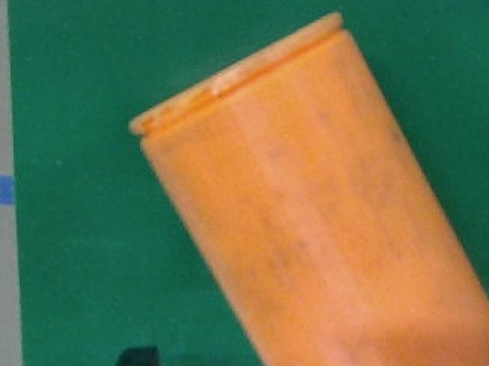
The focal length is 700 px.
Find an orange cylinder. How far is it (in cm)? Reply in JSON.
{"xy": [282, 160], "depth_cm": 13.2}
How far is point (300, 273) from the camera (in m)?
0.136
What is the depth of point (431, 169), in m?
0.155
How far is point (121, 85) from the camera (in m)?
0.153
